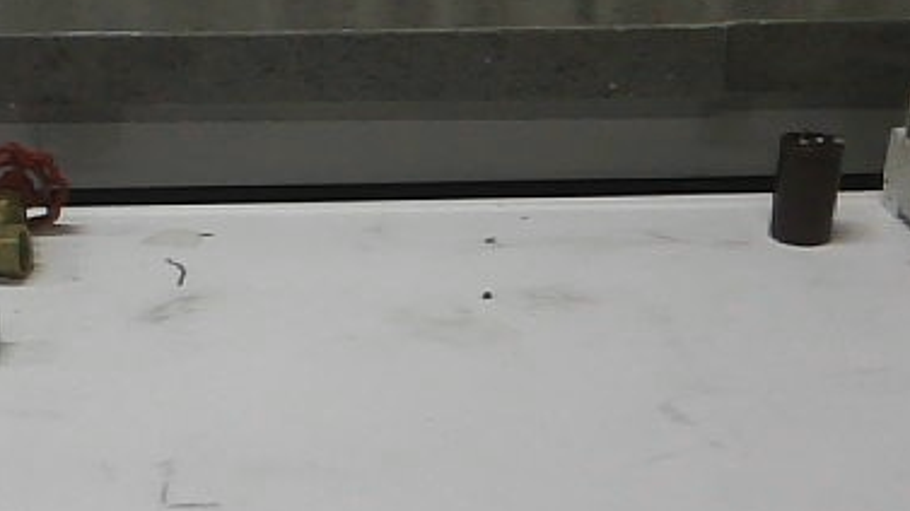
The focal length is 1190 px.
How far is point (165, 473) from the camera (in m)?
0.42
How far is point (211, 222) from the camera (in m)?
0.64
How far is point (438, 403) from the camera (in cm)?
46.4
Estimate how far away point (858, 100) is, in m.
0.64
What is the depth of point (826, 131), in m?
0.66
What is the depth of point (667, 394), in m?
0.47
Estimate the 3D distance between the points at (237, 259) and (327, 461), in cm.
19.4
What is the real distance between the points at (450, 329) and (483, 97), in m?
0.16
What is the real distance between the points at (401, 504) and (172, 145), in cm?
32.2
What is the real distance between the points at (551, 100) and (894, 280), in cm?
19.5
